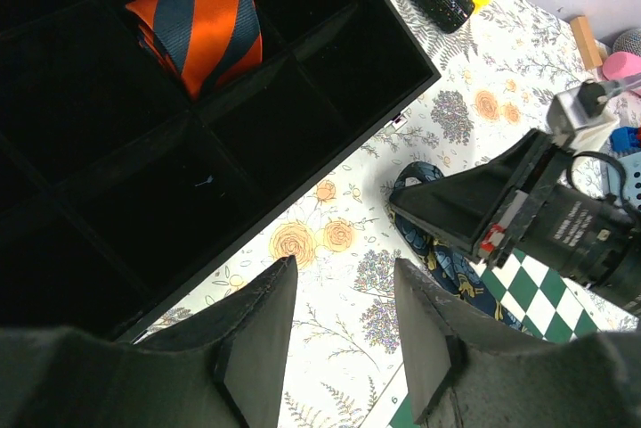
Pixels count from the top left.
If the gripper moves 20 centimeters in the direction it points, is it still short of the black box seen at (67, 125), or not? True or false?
False
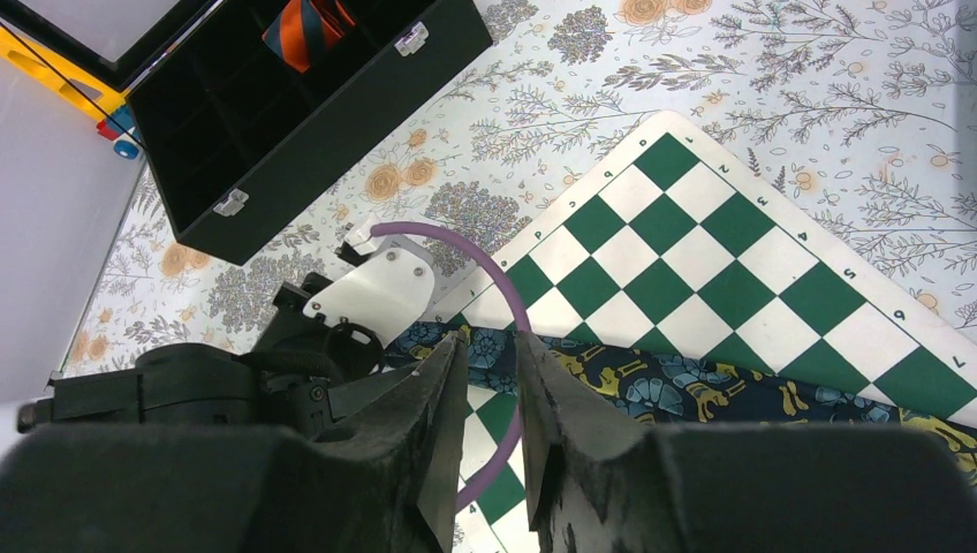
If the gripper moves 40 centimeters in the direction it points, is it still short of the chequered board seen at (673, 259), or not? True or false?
False
